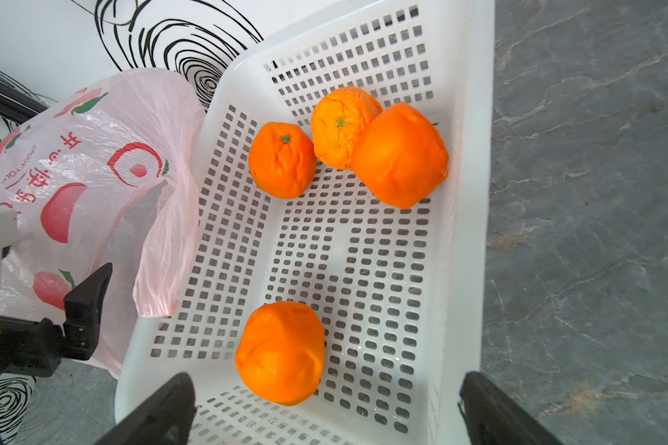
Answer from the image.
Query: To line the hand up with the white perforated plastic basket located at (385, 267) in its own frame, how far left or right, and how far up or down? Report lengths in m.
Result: 0.050 metres right / 0.057 metres down
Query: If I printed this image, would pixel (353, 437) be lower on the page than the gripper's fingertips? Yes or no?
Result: yes
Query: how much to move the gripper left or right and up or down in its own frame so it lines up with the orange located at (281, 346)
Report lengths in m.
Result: 0.037 metres left / 0.078 metres down
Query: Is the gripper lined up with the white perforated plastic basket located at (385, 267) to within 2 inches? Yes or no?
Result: no
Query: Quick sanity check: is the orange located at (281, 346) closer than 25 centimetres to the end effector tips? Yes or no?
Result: yes
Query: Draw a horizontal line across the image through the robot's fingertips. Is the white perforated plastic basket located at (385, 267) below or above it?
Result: above
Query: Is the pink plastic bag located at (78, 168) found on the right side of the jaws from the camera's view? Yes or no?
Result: no
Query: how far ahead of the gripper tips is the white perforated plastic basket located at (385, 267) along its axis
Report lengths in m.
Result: approx. 0.151 metres
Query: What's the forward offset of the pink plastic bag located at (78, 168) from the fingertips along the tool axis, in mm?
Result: approx. 214 millimetres
